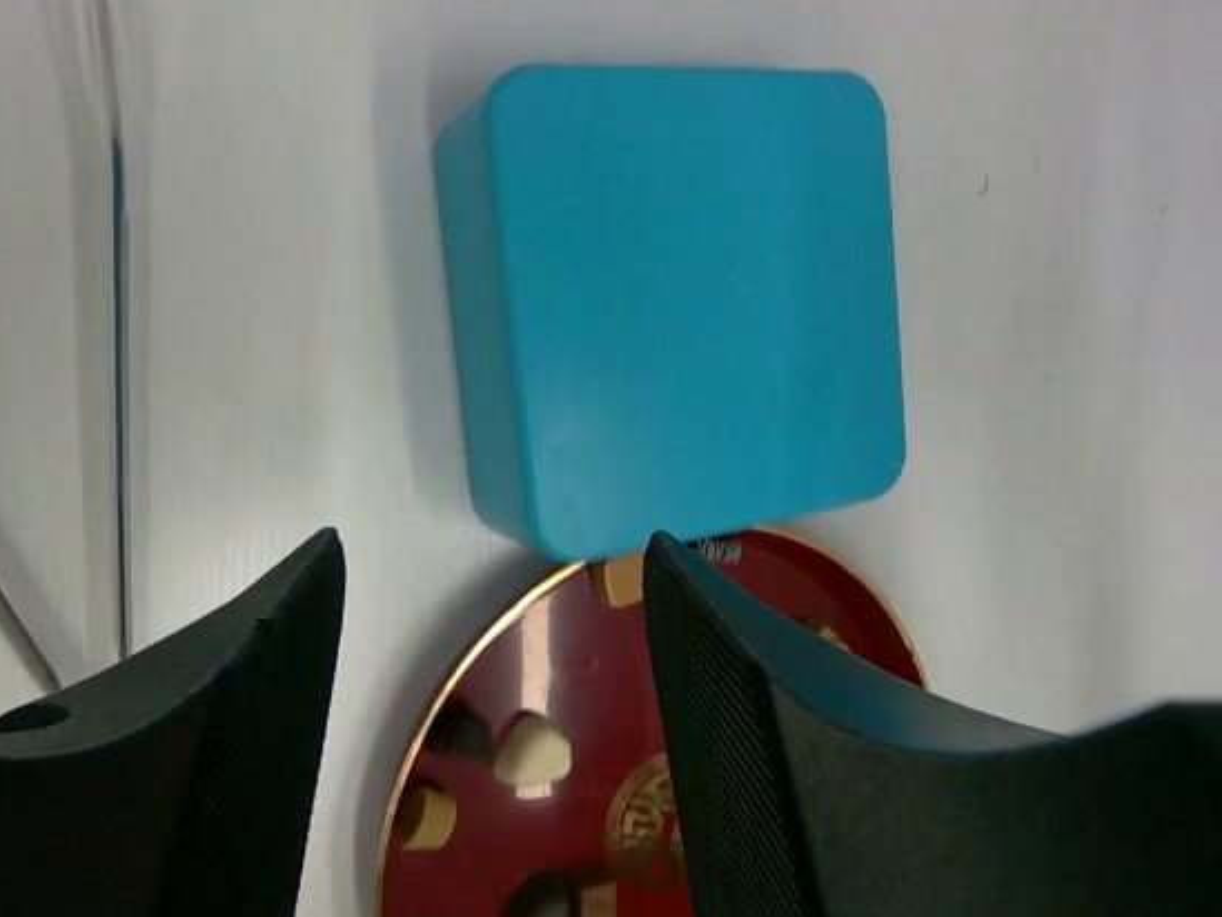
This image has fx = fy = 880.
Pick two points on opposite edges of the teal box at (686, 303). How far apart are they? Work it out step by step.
True size ≈ 19.1 cm
Edges: (452, 320), (896, 289)
Size in the image = √((896 − 452)² + (320 − 289)²) = 445 px
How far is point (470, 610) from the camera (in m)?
0.383
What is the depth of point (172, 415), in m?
0.332
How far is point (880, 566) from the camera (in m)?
0.466
